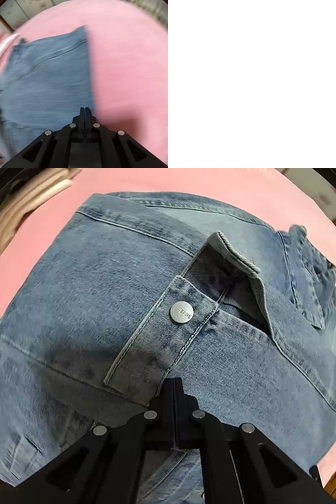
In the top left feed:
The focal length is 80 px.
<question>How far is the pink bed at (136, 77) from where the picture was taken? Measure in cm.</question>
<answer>Around 11.0 cm.</answer>
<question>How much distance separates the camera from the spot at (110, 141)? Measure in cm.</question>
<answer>Around 5.0 cm.</answer>
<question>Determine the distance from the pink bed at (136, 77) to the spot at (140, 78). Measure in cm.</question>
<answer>Around 0.7 cm.</answer>
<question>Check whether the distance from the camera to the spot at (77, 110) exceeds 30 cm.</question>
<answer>No.</answer>
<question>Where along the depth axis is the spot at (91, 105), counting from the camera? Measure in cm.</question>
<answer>Around 11.2 cm.</answer>
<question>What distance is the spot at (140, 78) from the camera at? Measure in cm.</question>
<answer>Around 10.8 cm.</answer>
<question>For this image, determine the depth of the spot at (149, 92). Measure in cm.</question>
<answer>Around 9.6 cm.</answer>
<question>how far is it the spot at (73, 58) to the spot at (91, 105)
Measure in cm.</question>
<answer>Around 9.2 cm.</answer>
